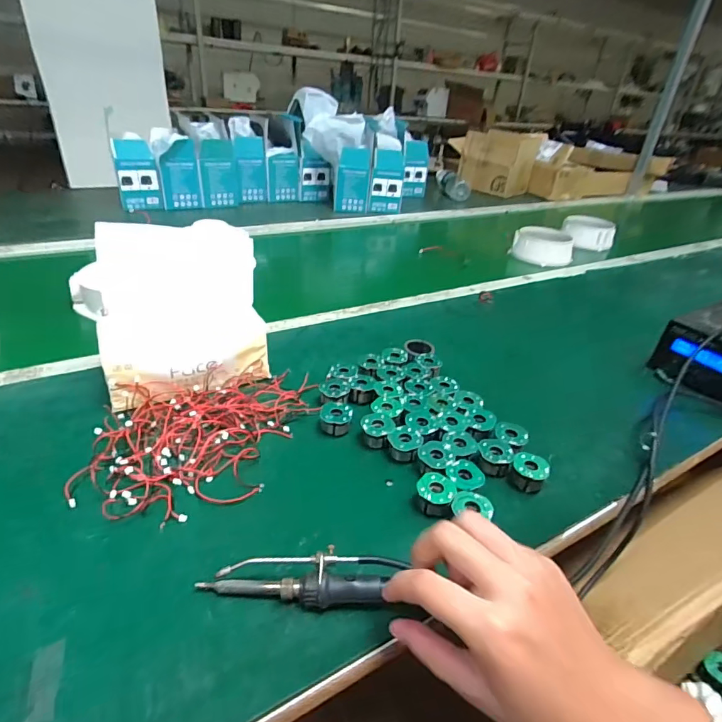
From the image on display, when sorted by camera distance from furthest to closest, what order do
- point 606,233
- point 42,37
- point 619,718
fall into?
point 42,37, point 606,233, point 619,718

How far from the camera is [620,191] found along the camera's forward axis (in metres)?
1.882

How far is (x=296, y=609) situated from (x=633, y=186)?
215.1 centimetres

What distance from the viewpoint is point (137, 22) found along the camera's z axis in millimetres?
2071

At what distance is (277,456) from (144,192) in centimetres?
89.7

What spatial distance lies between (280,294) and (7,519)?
1139 millimetres

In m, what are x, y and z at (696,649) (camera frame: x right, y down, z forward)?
(0.380, 0.326, 0.498)

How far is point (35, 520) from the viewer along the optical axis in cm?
33.4

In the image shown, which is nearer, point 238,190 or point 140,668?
point 140,668

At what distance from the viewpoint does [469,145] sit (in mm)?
1578

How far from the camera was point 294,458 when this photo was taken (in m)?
0.411

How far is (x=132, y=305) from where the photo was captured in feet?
1.403

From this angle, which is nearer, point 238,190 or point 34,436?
point 34,436

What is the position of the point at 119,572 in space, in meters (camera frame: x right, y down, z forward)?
(-0.168, 0.148, 0.306)

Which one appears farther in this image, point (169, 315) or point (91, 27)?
point (91, 27)

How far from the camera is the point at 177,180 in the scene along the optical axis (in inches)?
40.81

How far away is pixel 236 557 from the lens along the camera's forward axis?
31.7 centimetres

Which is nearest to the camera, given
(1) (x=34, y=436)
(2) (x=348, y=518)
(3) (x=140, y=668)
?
(3) (x=140, y=668)

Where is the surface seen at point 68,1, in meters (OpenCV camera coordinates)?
(-1.279, -1.569, 1.921)

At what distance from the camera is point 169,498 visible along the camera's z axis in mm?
350

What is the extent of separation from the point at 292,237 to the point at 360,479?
1044mm

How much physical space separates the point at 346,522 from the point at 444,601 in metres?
0.145

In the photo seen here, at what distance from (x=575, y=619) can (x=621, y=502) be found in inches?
7.98
